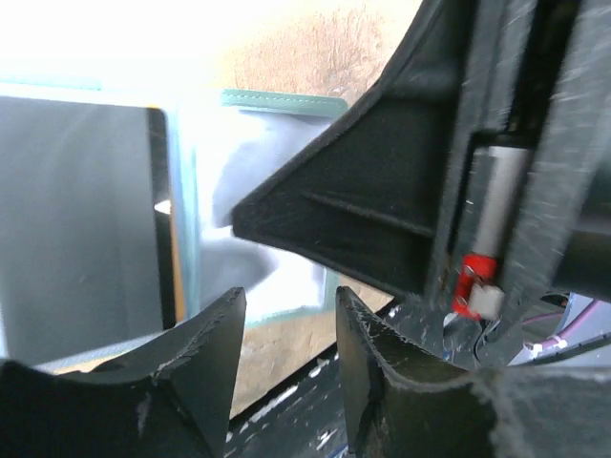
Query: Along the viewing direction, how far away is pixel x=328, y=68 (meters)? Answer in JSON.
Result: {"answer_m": 0.178}
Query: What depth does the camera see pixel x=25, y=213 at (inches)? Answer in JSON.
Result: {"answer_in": 4.9}
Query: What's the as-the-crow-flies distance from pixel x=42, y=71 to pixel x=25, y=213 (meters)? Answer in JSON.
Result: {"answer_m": 0.048}
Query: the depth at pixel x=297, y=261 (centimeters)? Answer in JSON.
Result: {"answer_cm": 19.0}
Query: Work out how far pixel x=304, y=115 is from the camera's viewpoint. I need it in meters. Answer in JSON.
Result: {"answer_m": 0.176}
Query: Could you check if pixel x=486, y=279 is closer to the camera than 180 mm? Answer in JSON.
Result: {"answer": true}
